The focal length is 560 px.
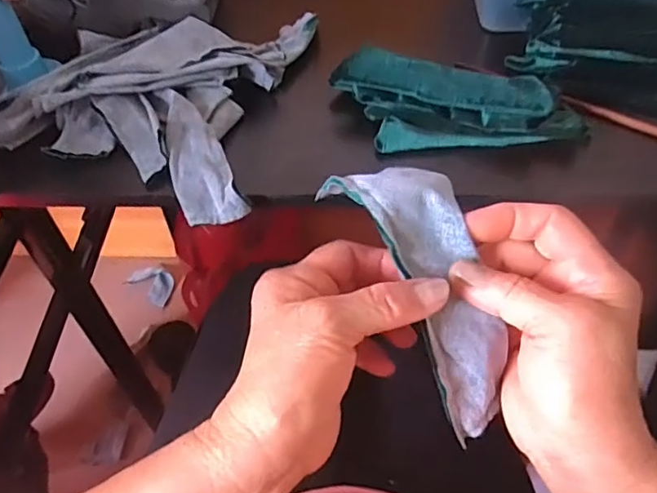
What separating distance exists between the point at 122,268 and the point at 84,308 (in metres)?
0.522

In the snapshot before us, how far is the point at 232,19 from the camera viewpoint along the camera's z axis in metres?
0.700

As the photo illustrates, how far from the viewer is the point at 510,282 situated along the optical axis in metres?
0.268

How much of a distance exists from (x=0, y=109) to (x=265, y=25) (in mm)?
368

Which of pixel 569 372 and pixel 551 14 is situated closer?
pixel 569 372

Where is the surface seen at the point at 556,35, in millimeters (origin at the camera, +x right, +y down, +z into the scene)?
(212, -196, 527)

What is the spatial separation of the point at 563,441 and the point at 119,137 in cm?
41.2

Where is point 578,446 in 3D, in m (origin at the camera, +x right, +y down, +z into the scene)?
(0.110, 0.088, 0.246)

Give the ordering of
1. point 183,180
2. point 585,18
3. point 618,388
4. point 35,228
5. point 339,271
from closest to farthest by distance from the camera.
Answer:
point 618,388
point 339,271
point 183,180
point 585,18
point 35,228

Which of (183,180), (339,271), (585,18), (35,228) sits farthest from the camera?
(35,228)

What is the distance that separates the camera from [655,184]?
470 millimetres

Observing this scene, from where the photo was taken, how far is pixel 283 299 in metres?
0.268

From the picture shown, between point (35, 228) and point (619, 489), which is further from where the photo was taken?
point (35, 228)

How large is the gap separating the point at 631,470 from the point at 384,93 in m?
0.354

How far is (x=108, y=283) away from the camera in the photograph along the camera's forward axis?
1315 mm

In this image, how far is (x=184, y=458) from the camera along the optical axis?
242 mm

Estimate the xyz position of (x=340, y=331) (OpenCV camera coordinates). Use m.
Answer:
(0.005, 0.038, 0.250)

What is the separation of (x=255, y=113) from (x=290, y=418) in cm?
35.8

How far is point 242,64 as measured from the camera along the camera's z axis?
1.711 feet

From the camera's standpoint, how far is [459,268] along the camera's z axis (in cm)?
28.5

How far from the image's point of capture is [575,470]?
0.817 ft

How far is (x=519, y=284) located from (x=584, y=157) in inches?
10.77

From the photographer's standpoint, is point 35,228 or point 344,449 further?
point 35,228
